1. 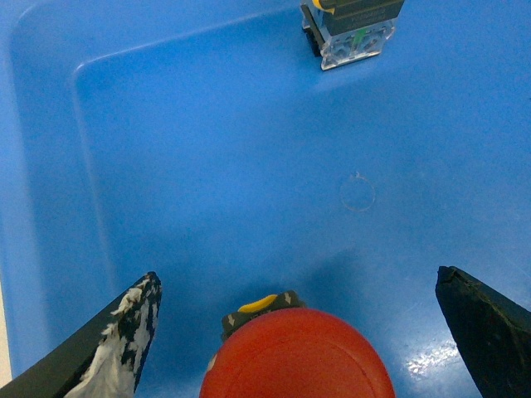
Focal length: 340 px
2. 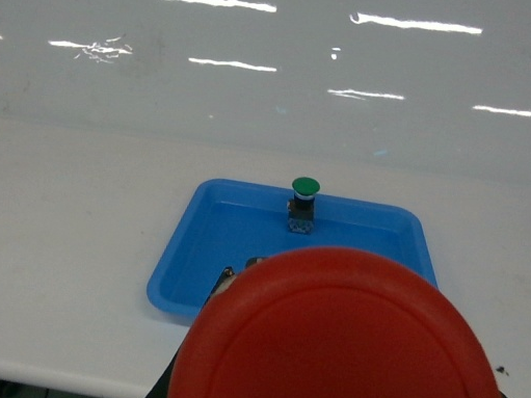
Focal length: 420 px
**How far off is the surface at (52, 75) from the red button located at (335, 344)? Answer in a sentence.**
The red button located at (335, 344) and the surface at (52, 75) are 906 millimeters apart.

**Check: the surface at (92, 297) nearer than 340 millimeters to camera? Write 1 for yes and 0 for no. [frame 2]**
0

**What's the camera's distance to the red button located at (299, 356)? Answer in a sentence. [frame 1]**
Relative to the camera, the red button located at (299, 356) sits at a depth of 68 millimeters.

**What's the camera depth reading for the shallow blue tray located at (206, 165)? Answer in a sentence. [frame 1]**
By my estimate, the shallow blue tray located at (206, 165) is 147 millimeters from the camera.

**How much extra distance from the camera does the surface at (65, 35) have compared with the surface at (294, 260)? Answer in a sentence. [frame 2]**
The additional distance from the camera to the surface at (65, 35), beyond the surface at (294, 260), is 711 millimeters.

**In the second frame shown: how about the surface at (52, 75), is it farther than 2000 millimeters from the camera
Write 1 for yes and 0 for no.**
0

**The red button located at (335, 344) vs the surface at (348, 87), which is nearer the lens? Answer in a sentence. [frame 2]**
From the camera's viewpoint, the closer of the red button located at (335, 344) and the surface at (348, 87) is the red button located at (335, 344).

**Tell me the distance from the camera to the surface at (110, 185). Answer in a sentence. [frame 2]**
The surface at (110, 185) has a depth from the camera of 667 millimeters.

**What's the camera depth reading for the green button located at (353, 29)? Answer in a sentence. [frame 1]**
The camera is separated from the green button located at (353, 29) by 140 millimeters.

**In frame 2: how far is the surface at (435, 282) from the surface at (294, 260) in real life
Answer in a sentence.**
The surface at (294, 260) and the surface at (435, 282) are 478 millimeters apart.

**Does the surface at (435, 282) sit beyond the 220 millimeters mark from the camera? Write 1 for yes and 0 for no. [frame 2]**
1

